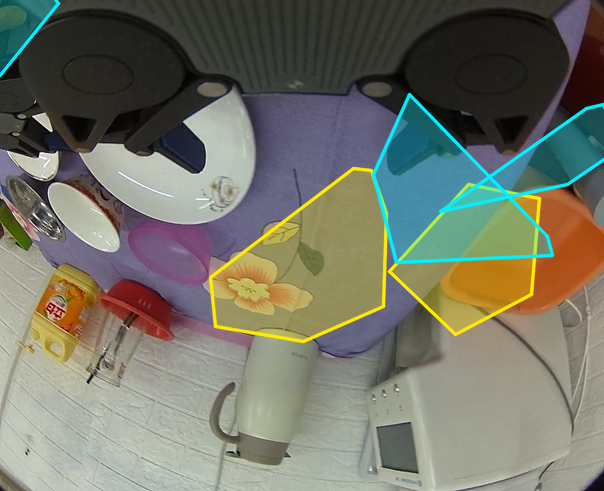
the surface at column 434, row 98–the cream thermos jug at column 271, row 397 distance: 18.7 inches.
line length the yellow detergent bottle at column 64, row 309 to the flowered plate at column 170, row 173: 21.3 inches.
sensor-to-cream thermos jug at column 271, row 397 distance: 16.5 inches.
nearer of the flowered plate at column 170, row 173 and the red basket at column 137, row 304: The flowered plate.
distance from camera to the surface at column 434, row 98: 2.2 inches.
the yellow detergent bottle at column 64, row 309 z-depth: 18.9 inches.
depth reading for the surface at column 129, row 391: 19.4 inches.
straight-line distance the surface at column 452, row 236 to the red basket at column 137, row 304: 19.5 inches.
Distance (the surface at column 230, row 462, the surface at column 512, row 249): 28.1 inches.
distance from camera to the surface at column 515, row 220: 15.2 inches.
